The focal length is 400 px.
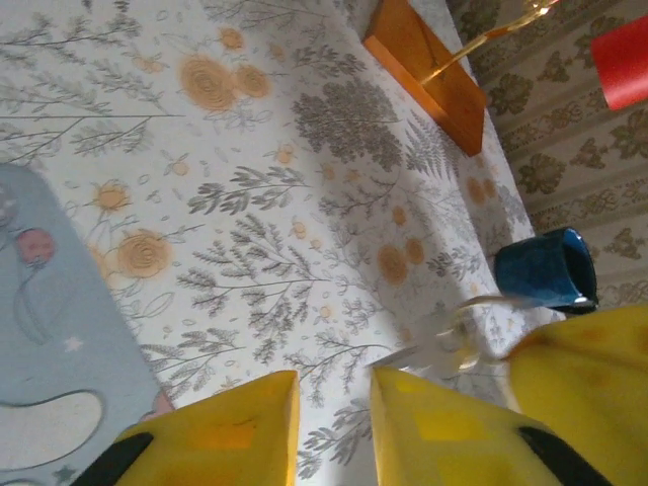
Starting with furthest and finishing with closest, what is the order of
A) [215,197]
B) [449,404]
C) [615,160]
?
1. [615,160]
2. [215,197]
3. [449,404]

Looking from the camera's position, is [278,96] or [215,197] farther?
[278,96]

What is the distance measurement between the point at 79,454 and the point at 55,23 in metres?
0.244

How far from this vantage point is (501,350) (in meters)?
0.454

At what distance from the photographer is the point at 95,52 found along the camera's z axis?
24.8 cm

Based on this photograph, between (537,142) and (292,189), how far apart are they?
0.494m

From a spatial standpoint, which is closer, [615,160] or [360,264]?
[360,264]

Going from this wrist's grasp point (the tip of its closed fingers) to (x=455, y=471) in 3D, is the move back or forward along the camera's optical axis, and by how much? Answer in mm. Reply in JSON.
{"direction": "back", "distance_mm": 39}

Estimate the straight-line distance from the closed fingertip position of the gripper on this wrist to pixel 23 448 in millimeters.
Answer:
106

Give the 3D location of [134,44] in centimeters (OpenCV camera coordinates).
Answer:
(-13.2, -13.6, 26.6)

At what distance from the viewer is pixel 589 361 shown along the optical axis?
0.268 ft

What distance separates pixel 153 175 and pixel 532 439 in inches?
9.80

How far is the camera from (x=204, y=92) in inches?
11.48

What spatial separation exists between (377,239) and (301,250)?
90 mm

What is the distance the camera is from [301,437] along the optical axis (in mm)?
265

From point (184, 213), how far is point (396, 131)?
271 millimetres

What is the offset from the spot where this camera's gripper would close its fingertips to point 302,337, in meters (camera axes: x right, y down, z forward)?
(-0.020, 0.034, 0.195)

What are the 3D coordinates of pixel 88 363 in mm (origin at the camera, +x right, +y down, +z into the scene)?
(-85, 43, 140)

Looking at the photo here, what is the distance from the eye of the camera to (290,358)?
27.8cm

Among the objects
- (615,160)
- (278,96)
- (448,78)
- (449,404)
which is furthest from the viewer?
(615,160)

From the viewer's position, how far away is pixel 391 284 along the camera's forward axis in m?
0.365

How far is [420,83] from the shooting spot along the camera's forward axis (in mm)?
470

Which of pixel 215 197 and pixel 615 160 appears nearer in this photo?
pixel 215 197

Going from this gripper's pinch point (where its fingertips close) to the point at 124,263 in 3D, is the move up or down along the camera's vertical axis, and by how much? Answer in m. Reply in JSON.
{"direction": "up", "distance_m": 0.023}

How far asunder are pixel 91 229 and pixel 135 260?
0.094 feet

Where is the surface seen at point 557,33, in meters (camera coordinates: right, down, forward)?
(0.345, -0.315, 0.585)

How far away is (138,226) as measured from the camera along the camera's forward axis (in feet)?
0.775
